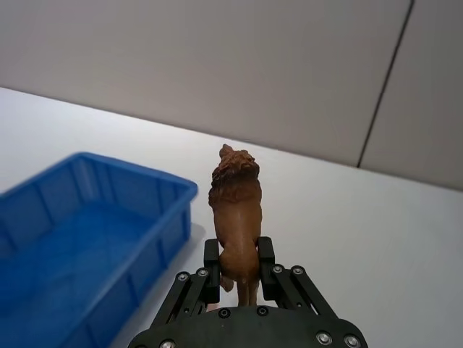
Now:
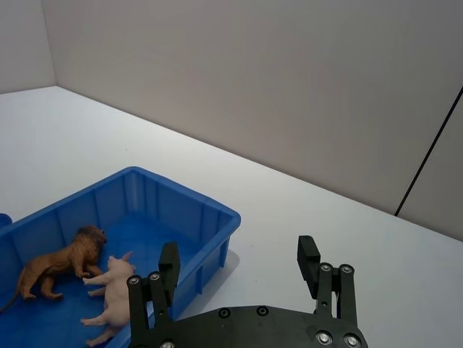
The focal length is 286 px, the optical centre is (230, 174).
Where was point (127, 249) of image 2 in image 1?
[85, 238]
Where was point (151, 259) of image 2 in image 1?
[112, 244]
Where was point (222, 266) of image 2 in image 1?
[187, 239]
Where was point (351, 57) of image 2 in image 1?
[292, 12]
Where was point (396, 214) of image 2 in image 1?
[358, 165]
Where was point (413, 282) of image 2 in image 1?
[377, 225]
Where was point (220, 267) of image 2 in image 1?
[185, 240]
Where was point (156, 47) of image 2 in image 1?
[93, 28]
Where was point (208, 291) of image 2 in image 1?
[175, 265]
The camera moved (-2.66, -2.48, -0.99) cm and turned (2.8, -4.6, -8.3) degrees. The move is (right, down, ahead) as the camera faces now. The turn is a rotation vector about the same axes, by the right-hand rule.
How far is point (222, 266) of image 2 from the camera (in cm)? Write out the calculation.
Same point in image 1: (187, 239)
Lens distortion: small
Without the rotation = (187, 239) rotated by (-2.8, 4.6, 8.3) degrees = (200, 248)
Shift in x = 200 − 222 = -22 px
Pixels from centre = 200 − 230 = -30 px
Depth = (focal length × move right − pixels from centre × move ahead) ÷ shift = (286 × (-2.66) − (-30) × (-0.99)) ÷ (-22) = (-760.76 − 29.7) ÷ (-22) = -790.46 ÷ (-22) = 35.9 cm
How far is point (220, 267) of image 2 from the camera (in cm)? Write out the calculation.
Same point in image 1: (185, 240)
Lens distortion: small
Without the rotation = (185, 240) rotated by (-2.8, 4.6, 8.3) degrees = (198, 248)
Shift in x = 198 − 220 = -22 px
Pixels from centre = 198 − 230 = -32 px
Depth = (focal length × move right − pixels from centre × move ahead) ÷ shift = (286 × (-2.66) − (-32) × (-0.99)) ÷ (-22) = (-760.76 − 31.68) ÷ (-22) = -792.44 ÷ (-22) = 36.0 cm
